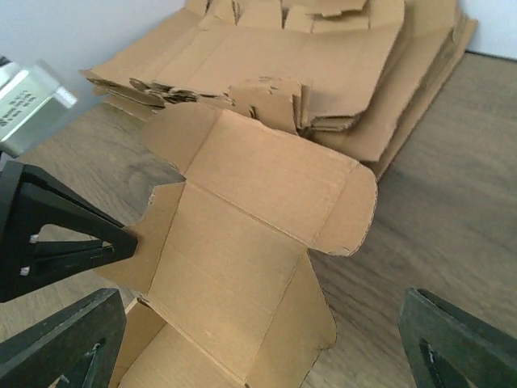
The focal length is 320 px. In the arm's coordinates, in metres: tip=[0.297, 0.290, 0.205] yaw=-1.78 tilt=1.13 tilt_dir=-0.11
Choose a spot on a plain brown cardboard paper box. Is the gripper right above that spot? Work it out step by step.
Plain brown cardboard paper box: at (220, 264)
Spot straight below the gripper: (305, 376)
Error right in the picture ≈ -0.047 m
Error up in the picture ≈ 0.062 m
Picture right, in the arm's axes = (cos(yaw), sin(yaw)) = (cos(-1.78), sin(-1.78)) = (-0.208, -0.978)
Picture up, in the arm's axes = (-sin(yaw), cos(yaw)) = (0.978, -0.208)
Move = error right · picture right + error up · picture up = -0.047 · (-0.208, -0.978) + 0.062 · (0.978, -0.208) = (0.070, 0.033) m
Target = tip + move = (0.297, 0.290) + (0.070, 0.033) = (0.367, 0.323) m
Distance to move = √(0.070² + 0.033²) = 0.077 m
Lined up (within 0.02 m)? 0.077 ≥ 0.02, so no
